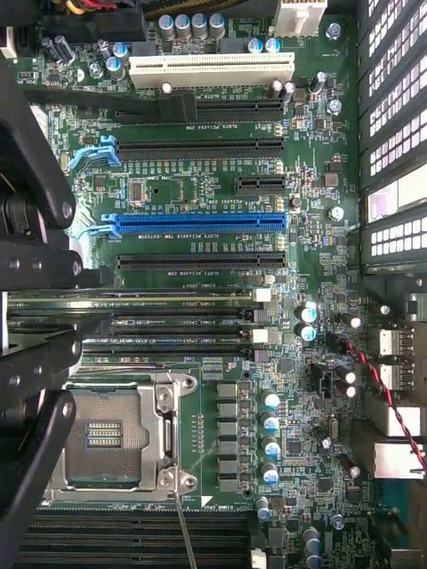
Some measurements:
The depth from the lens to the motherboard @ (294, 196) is 7.6 inches.
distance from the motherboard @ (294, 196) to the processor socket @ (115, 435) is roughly 6.5 inches
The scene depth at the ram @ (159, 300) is 7.6 inches.
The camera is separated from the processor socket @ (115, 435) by 7.6 inches.
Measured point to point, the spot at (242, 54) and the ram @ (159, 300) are 5.3 inches apart.
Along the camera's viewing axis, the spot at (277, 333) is 7.4 inches out.
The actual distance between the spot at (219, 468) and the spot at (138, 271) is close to 4.6 inches.
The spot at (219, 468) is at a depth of 7.4 inches.
